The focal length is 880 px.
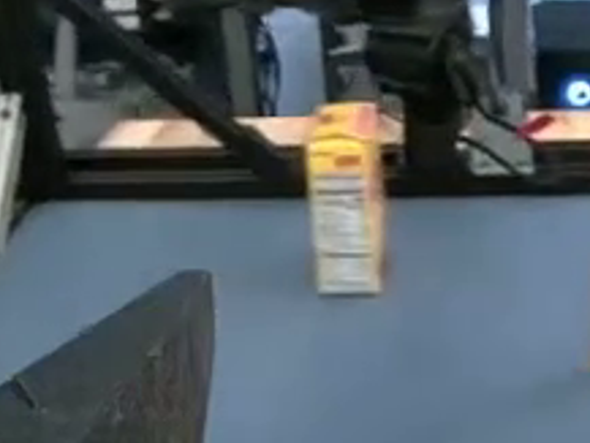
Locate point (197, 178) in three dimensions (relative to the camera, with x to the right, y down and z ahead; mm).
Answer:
(-89, -41, 820)

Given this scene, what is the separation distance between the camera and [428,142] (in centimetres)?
75.7

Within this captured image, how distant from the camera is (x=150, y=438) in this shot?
3.24 inches

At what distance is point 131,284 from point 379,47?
27.5cm

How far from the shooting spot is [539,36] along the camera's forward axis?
7.420 feet

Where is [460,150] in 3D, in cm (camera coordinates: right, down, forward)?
(14.8, -6.3, 77.1)

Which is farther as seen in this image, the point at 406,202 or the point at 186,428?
the point at 406,202

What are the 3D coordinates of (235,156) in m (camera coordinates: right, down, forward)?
(-0.055, -0.063, 0.841)

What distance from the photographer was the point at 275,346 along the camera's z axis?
61.0 cm

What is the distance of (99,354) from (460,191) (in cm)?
70.3

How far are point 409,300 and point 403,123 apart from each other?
190mm

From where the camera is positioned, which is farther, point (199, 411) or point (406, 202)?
point (406, 202)

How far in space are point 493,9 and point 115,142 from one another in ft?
3.494

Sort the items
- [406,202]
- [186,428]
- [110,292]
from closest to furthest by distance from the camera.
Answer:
[186,428] → [110,292] → [406,202]

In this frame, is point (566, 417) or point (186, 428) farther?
point (566, 417)

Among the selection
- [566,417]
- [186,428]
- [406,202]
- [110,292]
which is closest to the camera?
[186,428]

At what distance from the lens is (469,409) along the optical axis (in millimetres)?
534

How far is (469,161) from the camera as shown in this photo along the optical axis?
0.770 m

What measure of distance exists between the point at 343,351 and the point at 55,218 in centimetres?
34.1

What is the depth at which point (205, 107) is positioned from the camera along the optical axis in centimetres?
77.5

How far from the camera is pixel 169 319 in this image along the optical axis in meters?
0.090

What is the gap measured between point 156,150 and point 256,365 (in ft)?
1.139

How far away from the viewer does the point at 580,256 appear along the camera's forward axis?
2.164 feet
